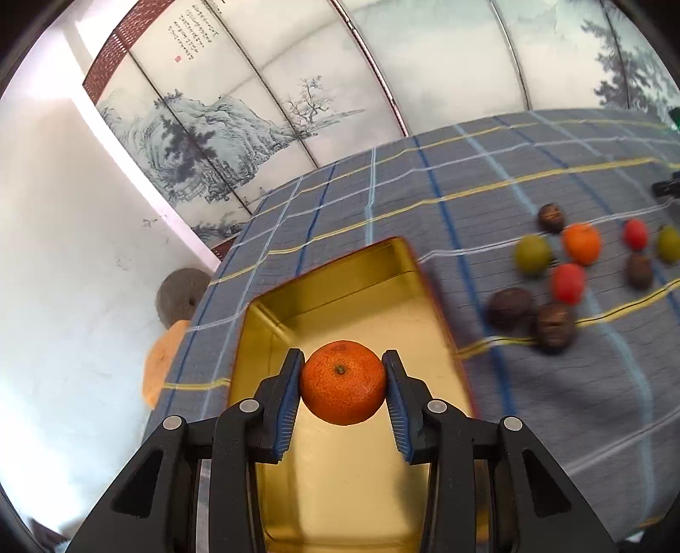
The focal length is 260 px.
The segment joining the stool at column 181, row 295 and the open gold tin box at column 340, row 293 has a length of 148.9 cm.
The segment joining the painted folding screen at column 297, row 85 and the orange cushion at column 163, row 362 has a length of 113.6 cm.
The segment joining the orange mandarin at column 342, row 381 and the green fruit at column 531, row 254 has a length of 18.0 cm.
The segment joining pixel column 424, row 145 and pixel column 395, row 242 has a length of 36.1 cm.
